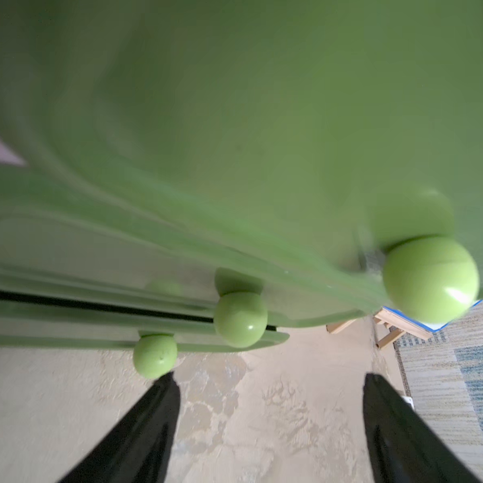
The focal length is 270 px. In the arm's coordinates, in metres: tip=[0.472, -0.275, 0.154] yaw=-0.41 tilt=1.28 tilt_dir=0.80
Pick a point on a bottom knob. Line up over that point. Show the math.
Bottom knob: at (154, 356)
Going straight down, the gripper lands at: (111, 414)
Offset right in the image ~ -0.007 m (measured parallel to the ground, though from here the point appears right of the landing spot)
Offset up in the image ~ 0.021 m
Image right, in the arm's axes = (cos(yaw), sin(yaw)) = (cos(-0.41), sin(-0.41)) = (0.917, -0.399)
Image up, in the arm's axes = (-sin(yaw), cos(yaw)) = (0.399, 0.917)
Move = offset right * image right + offset up * image up = -0.007 * (0.917, -0.399) + 0.021 * (0.399, 0.917) = (0.002, 0.022) m
Goal = tip + move = (0.472, -0.275) + (0.002, 0.022) = (0.474, -0.253) m
Length of the move = sqrt(0.002**2 + 0.022**2) = 0.022 m
Lined up to begin with (within 0.02 m)? 0.022 >= 0.02, so no
